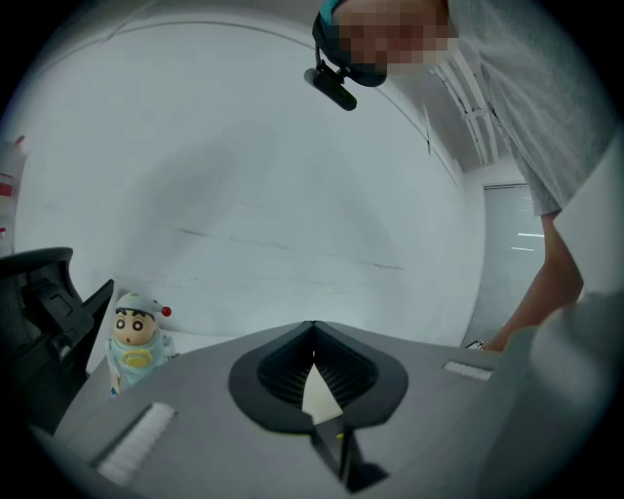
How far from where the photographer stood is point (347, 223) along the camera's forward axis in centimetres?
55.5

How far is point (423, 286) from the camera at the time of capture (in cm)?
90.1

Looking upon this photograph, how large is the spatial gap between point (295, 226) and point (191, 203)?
12.48 inches

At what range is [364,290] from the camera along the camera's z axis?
24.50 inches

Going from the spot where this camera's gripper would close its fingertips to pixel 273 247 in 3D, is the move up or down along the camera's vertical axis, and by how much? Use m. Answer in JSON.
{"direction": "up", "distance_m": 0.061}

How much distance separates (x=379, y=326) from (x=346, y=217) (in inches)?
24.09

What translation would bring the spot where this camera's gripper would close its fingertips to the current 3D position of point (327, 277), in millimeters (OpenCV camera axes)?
(49, 49, 424)

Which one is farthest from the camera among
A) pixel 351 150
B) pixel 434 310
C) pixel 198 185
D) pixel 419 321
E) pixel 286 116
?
pixel 434 310

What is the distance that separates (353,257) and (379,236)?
184 millimetres

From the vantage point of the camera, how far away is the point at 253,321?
43.2cm

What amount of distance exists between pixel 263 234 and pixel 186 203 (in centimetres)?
24.0

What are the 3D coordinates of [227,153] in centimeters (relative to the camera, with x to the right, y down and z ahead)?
(-24.8, -28.5, 35.4)

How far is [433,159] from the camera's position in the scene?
2.987ft

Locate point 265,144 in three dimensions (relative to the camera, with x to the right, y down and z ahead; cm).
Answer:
(-14.6, -33.5, 39.8)

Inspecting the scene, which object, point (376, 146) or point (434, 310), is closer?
point (376, 146)

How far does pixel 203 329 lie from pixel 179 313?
8.8cm

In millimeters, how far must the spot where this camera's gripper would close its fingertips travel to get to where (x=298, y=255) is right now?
374

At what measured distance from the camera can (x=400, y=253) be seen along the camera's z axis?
0.725 metres

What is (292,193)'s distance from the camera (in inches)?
17.86

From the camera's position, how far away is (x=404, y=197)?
2.346ft

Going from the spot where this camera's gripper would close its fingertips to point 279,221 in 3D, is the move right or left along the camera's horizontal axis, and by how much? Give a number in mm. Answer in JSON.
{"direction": "left", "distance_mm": 107}

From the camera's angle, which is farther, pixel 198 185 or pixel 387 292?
pixel 387 292

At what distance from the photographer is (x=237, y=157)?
0.368m

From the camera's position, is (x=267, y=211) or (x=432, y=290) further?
(x=432, y=290)

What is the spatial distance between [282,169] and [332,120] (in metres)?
0.338

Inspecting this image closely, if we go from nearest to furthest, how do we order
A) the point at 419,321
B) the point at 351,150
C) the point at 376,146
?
the point at 351,150 → the point at 376,146 → the point at 419,321

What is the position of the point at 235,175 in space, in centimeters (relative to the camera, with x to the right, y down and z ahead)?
(-22.1, -21.5, 37.4)
